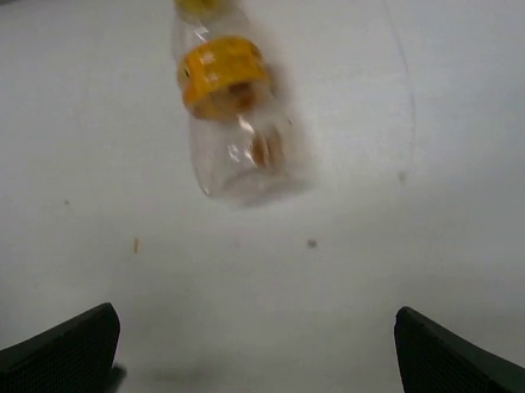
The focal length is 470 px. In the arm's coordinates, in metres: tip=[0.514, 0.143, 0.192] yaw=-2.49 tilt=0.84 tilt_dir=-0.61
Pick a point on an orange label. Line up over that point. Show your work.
Orange label: pixel (223, 78)
Spot straight below the gripper: (349, 261)
Gap right in the picture: about -0.069 m
Gap up in the picture: about 0.111 m
Picture right, in the arm's axes = (cos(yaw), sin(yaw)) = (cos(-2.49), sin(-2.49)) = (-0.795, -0.606)
Picture up, in the arm's axes = (-sin(yaw), cos(yaw)) = (0.606, -0.795)
Move = gap right * picture right + gap up * picture up = -0.069 * (-0.795, -0.606) + 0.111 * (0.606, -0.795) = (0.122, -0.046) m
Target = tip + move = (0.514, 0.143) + (0.122, -0.046) = (0.636, 0.097) m
Length of the move = sqrt(0.122^2 + (-0.046)^2) = 0.130 m
Lined up already (within 0.02 m)? 0.130 >= 0.02, so no
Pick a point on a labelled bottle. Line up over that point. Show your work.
Labelled bottle: pixel (239, 123)
Spot straight below the gripper: (349, 261)
Gap right in the picture: about -0.079 m
Gap up in the picture: about 0.094 m
Picture right, in the arm's axes = (cos(yaw), sin(yaw)) = (cos(-2.49), sin(-2.49)) = (-0.795, -0.606)
Picture up, in the arm's axes = (-sin(yaw), cos(yaw)) = (0.606, -0.795)
Move = gap right * picture right + gap up * picture up = -0.079 * (-0.795, -0.606) + 0.094 * (0.606, -0.795) = (0.120, -0.027) m
Target = tip + move = (0.514, 0.143) + (0.120, -0.027) = (0.634, 0.116) m
Length of the move = sqrt(0.120^2 + (-0.027)^2) = 0.123 m
Lined up already (within 0.02 m)? 0.123 >= 0.02, so no
